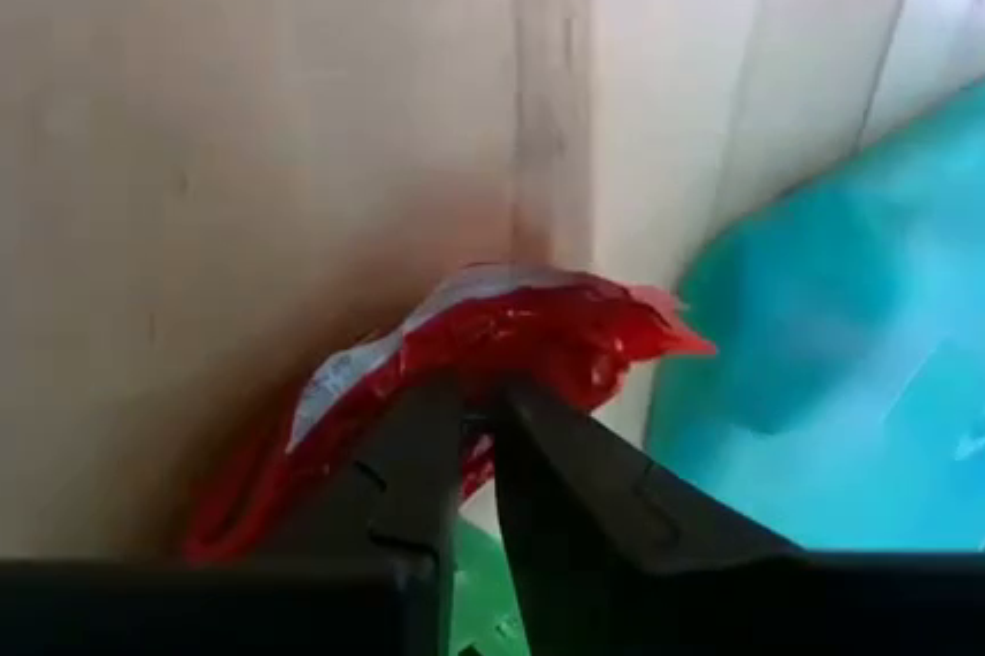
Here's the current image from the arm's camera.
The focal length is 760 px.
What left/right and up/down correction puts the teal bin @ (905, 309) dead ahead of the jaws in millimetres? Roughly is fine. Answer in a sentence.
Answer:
The horizontal and vertical correction to target the teal bin @ (905, 309) is 78 mm to the right and 3 mm up.
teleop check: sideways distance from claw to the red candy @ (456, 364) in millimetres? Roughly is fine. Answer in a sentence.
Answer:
The left-right offset of the red candy @ (456, 364) with respect to the end effector is 5 mm to the left.
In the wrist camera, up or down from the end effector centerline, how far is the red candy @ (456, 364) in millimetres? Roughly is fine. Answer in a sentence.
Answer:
Relative to where the jaws point in the wrist view, the red candy @ (456, 364) is 8 mm up.
